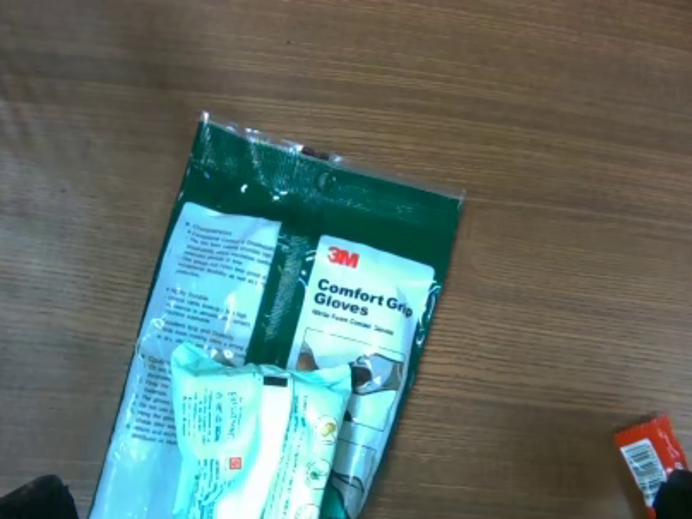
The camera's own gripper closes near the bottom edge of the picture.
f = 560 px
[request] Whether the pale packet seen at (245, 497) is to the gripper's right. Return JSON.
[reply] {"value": false}
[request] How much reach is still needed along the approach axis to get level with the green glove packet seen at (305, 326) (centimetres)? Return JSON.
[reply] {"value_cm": 16.7}
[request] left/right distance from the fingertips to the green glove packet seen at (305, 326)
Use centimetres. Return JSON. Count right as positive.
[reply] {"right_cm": -2.9}
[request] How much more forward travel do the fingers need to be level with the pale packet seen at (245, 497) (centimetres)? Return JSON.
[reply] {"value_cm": 10.5}
